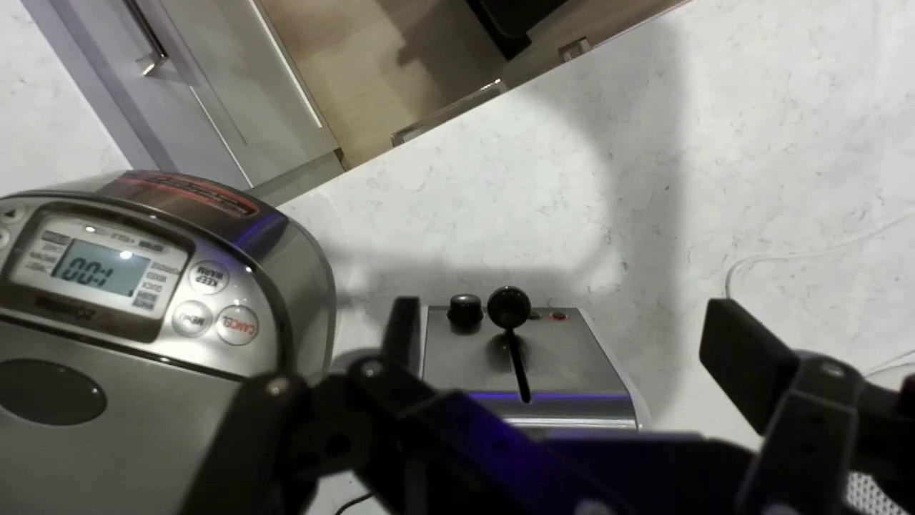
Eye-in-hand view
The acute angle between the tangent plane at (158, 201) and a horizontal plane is 89 degrees.
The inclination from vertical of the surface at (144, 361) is 71 degrees.
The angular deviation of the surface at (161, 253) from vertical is 50 degrees.
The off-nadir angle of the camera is 17 degrees.
